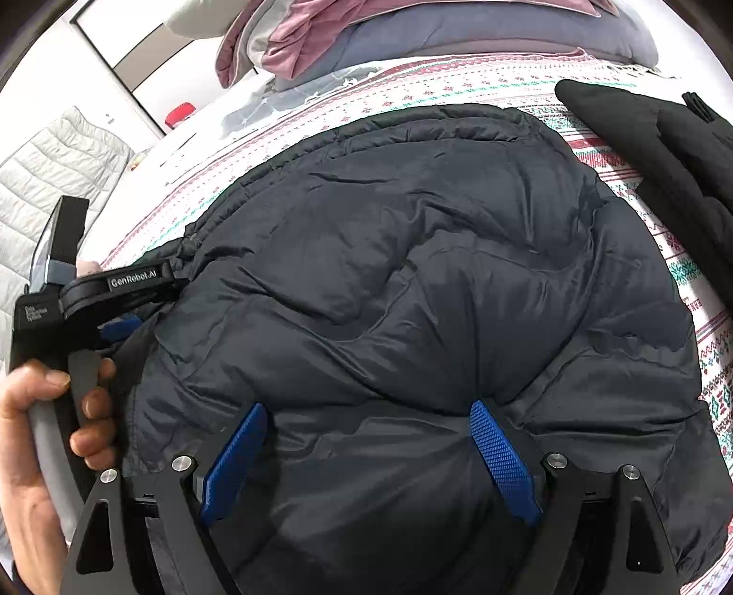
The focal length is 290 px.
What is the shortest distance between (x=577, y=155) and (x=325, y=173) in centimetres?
21.4

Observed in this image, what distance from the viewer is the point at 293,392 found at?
0.11 metres

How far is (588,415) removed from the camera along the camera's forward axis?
0.08 metres

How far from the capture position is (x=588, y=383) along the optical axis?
0.09 meters

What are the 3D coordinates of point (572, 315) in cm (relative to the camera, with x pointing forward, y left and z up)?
(9.8, -8.5, -0.6)

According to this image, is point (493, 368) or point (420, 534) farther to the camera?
point (493, 368)

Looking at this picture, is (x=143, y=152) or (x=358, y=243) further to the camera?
(x=143, y=152)

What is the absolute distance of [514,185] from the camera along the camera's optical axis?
122mm

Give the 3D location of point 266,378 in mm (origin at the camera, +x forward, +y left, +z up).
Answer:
(110, 41, -32)

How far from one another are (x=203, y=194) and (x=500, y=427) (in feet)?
1.43

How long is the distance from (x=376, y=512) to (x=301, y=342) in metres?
0.07

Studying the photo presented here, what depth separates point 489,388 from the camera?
0.10 m

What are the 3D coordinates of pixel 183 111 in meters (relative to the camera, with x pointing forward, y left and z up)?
(1.350, 1.202, 1.278)

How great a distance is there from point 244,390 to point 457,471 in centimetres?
9.2

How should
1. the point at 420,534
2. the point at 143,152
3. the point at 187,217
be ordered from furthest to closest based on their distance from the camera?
1. the point at 143,152
2. the point at 187,217
3. the point at 420,534

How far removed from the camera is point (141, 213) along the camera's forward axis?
476 mm

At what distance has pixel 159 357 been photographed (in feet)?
0.45

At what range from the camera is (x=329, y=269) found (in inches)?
4.98

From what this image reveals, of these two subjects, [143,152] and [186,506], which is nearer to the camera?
[186,506]

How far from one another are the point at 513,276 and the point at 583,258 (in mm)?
44

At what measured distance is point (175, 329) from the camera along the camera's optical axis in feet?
0.47

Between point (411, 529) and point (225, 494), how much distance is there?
6.3 cm

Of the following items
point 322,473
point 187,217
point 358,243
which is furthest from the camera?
point 187,217
